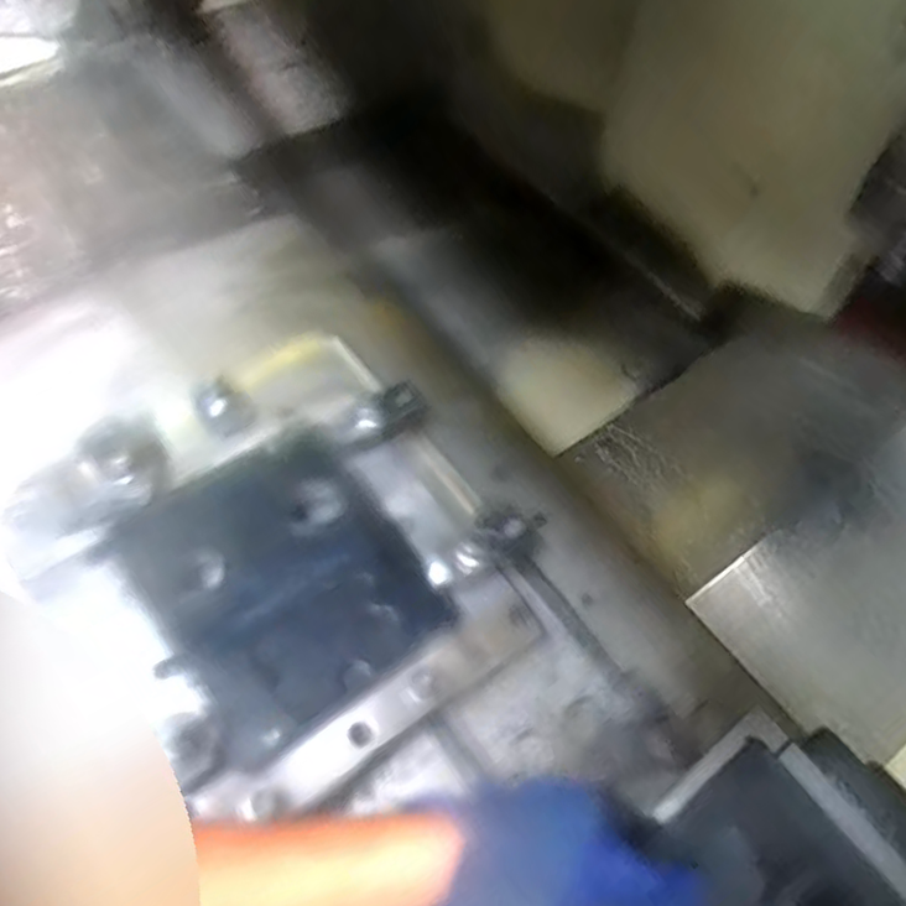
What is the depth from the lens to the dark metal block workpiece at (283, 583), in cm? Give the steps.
Edge pixels: (200, 776), (452, 602)
True span across the view ≈ 27.0 cm
Span in the image = √((452 − 200)² + (776 − 602)²) = 306 px
Focal length ≈ 770 px
Depth = focal length × true span ÷ span in the image = 770 × 27.0 ÷ 306 = 67.9 cm
